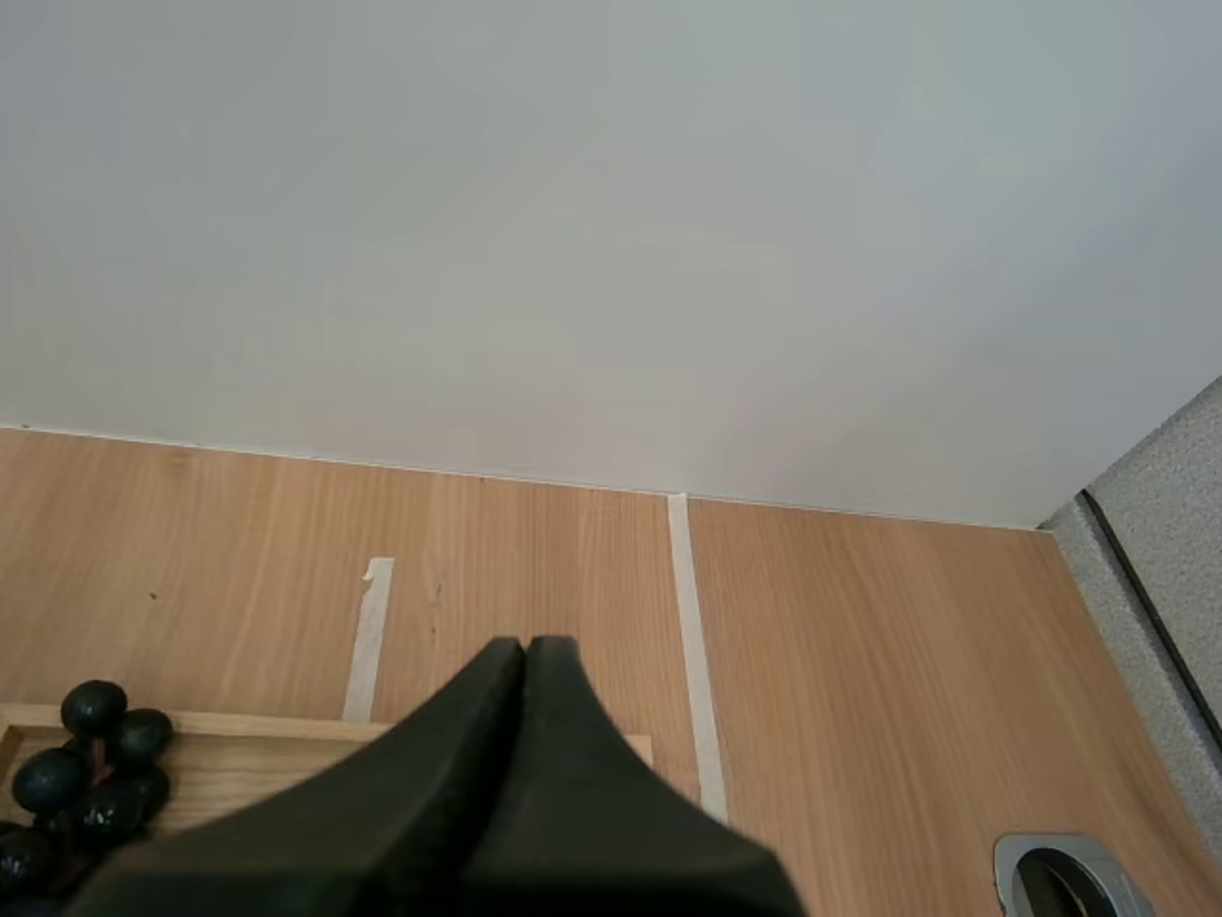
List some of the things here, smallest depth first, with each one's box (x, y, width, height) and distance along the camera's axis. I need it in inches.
- dark grape bunch: [0, 680, 174, 237], 10.0 in
- wooden tray: [0, 705, 653, 128], 11.7 in
- white tape strip: [342, 558, 53, 164], 13.6 in
- white tape strip: [668, 495, 59, 326], 14.4 in

